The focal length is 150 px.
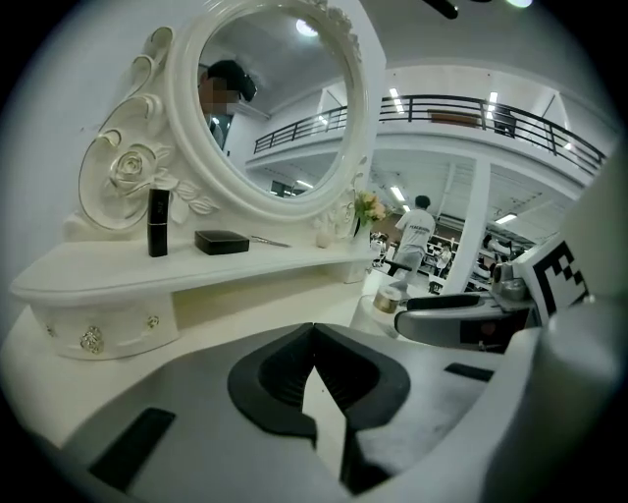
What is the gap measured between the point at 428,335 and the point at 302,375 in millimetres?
105

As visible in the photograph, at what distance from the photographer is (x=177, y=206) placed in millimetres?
164

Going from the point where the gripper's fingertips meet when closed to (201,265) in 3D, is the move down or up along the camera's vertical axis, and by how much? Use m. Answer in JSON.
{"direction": "up", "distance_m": 0.038}

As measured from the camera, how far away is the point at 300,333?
0.290 feet

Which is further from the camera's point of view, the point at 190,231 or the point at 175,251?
the point at 190,231

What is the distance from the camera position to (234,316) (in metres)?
0.194

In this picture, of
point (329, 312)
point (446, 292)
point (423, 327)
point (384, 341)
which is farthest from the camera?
point (446, 292)

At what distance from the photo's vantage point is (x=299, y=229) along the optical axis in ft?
1.161

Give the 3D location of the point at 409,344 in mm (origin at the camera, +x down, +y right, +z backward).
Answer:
(52, 54, -66)

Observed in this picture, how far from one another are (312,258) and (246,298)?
0.446ft

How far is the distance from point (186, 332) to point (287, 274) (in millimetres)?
254

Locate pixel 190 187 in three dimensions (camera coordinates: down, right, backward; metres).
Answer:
(-0.093, -0.176, -0.169)

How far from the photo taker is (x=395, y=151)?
204.1cm

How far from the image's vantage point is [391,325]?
0.146m

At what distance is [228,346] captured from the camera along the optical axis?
0.067 metres

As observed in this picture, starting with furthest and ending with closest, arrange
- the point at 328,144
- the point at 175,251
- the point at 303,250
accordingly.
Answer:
the point at 328,144
the point at 303,250
the point at 175,251

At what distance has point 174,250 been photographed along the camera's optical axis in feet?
0.487

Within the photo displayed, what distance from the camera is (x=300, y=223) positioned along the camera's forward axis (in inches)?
13.73

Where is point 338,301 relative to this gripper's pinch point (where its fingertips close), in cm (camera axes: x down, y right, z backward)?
(5.4, 4.6, -19.9)

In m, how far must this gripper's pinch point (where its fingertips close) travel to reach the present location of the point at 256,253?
0.148

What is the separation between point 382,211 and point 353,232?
0.141 meters

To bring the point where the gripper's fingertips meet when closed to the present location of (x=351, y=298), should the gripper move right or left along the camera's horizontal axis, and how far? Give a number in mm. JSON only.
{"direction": "right", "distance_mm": 83}

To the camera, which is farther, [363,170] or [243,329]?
[363,170]

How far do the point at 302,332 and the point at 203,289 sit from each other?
0.754 ft

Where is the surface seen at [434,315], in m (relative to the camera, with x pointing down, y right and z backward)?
(0.052, 0.098, -0.095)

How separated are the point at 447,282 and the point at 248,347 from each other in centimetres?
250.3

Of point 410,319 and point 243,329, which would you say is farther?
point 243,329
